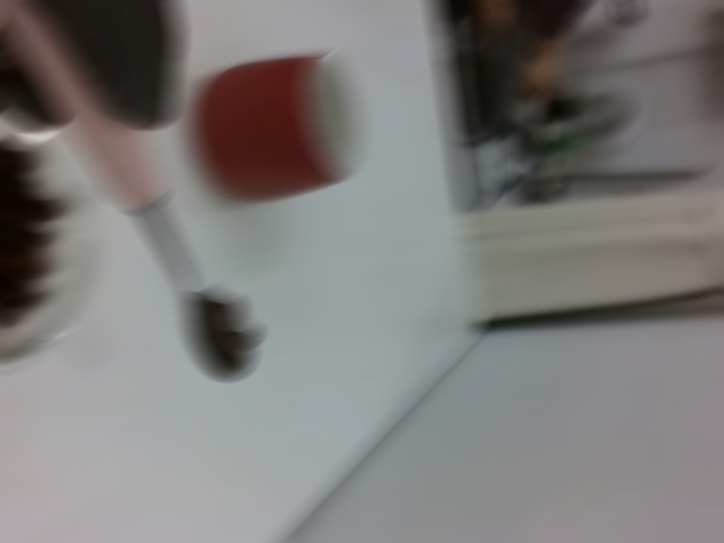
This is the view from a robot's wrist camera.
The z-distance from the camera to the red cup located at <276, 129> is 16.2 in.
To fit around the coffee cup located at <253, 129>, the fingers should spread 4.2 in.
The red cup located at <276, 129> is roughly 4.2 in across.
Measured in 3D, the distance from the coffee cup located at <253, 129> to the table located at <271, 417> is 7.8 in.
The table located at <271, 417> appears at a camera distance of 18.9 in.
